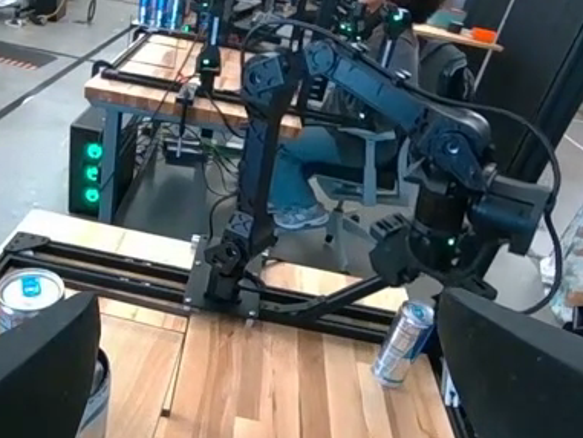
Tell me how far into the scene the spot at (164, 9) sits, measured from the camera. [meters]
2.05 meters.
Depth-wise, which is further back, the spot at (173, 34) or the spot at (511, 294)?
The spot at (511, 294).
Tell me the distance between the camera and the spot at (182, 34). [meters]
2.40 meters.
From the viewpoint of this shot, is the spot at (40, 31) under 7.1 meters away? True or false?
True.
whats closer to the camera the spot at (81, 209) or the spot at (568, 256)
The spot at (81, 209).
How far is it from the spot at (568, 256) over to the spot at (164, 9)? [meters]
2.53 meters.
